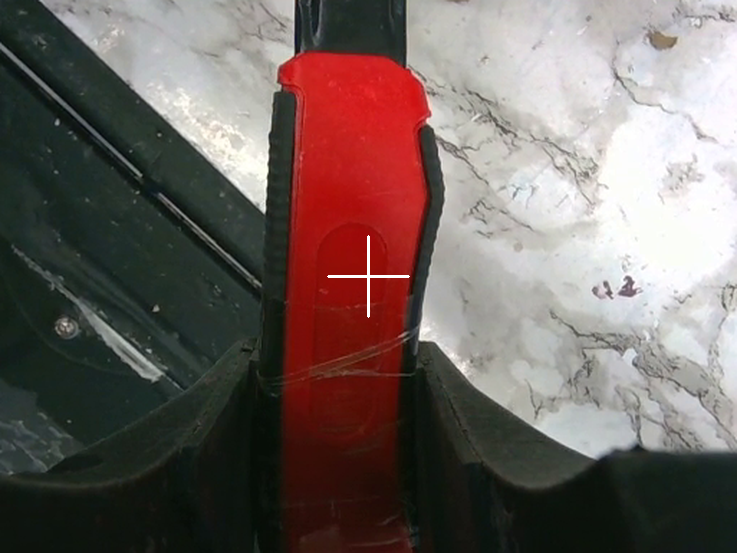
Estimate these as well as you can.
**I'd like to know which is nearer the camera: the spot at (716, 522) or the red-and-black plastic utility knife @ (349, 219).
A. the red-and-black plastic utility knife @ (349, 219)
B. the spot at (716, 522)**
B

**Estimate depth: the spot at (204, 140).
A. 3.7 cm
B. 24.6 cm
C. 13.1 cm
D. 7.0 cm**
B

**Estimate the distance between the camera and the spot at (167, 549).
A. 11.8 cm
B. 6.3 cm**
B

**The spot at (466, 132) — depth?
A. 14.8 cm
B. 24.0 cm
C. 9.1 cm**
B

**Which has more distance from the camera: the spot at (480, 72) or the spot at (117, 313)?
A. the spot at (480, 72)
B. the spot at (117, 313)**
B

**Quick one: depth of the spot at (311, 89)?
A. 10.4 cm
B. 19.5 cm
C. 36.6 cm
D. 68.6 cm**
A

